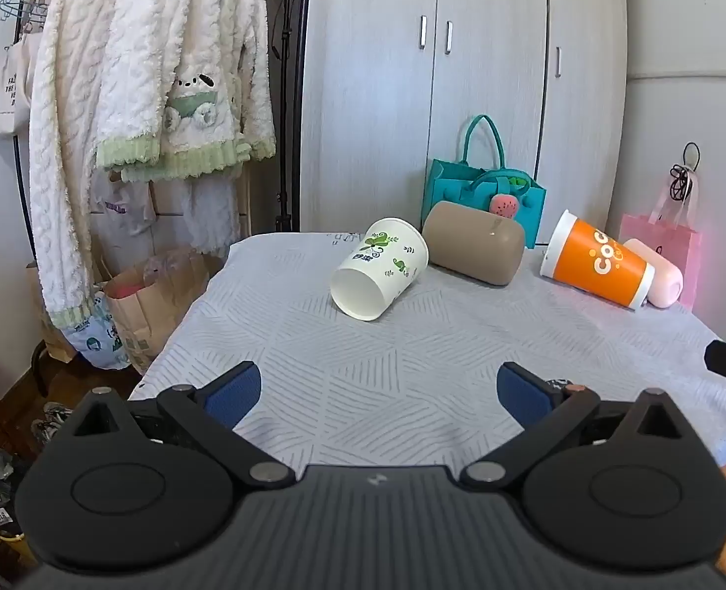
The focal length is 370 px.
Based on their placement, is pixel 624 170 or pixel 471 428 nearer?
pixel 471 428

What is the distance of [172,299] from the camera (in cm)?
88.4

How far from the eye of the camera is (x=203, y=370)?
24.1cm

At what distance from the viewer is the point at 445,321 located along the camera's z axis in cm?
32.0

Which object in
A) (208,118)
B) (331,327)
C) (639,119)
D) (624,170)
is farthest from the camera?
(624,170)

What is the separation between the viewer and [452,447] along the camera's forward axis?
0.195 m

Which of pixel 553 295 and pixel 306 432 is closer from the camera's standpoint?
pixel 306 432

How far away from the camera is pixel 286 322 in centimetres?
30.6

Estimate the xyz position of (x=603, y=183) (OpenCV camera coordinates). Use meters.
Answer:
(0.817, -0.373, 1.026)

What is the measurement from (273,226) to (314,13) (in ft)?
2.437

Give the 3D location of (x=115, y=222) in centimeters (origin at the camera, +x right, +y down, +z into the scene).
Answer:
(-83.1, -23.2, 102.1)

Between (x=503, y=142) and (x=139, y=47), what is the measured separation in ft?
3.066

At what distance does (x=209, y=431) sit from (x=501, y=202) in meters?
0.836

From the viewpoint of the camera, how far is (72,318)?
0.637 m

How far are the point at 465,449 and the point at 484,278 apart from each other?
0.231m

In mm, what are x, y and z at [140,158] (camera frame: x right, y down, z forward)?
(-347, -207, 470)

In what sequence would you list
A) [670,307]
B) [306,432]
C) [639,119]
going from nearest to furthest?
[306,432] < [670,307] < [639,119]

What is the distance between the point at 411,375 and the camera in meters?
0.254

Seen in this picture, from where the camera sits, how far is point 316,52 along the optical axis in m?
0.799

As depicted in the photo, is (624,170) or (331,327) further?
(624,170)

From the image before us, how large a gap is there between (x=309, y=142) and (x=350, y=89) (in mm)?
179

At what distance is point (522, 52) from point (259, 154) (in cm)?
79.2

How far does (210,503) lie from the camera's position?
0.051 metres
